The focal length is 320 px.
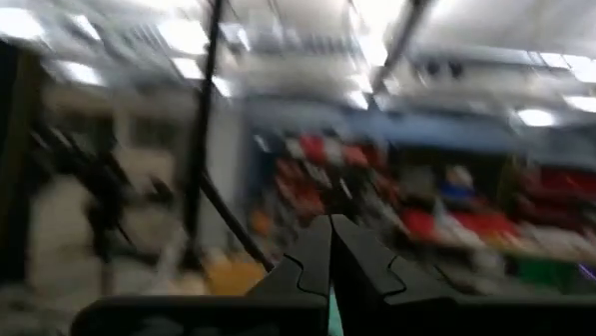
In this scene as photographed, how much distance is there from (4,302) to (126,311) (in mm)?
2964

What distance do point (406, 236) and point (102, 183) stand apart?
6.476ft

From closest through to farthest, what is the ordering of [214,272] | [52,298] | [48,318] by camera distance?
1. [214,272]
2. [48,318]
3. [52,298]

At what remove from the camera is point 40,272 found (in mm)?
2630

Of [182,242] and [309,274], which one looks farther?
[182,242]

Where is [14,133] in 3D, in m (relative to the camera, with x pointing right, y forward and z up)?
(-1.879, 2.117, 0.229)

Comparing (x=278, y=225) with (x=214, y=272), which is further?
(x=278, y=225)

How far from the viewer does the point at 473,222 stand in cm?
248.8

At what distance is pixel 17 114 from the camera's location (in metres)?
2.110

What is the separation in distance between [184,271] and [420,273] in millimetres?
819

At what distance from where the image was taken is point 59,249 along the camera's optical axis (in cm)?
304.8

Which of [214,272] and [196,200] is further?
[196,200]

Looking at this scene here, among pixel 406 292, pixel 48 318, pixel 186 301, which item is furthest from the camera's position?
pixel 48 318

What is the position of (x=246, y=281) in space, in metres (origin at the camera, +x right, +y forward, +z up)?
(-0.063, 0.390, -0.138)

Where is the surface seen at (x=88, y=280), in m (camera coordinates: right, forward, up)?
(-1.721, 2.605, -0.921)

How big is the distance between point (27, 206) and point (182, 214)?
223.2 cm

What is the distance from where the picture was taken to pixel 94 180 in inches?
30.47

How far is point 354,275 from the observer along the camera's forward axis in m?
0.073

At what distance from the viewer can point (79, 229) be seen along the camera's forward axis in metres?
3.238

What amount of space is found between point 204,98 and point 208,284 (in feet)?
1.697

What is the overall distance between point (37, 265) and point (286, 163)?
235.9cm

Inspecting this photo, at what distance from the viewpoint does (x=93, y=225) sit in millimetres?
816

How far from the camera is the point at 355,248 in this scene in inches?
3.08
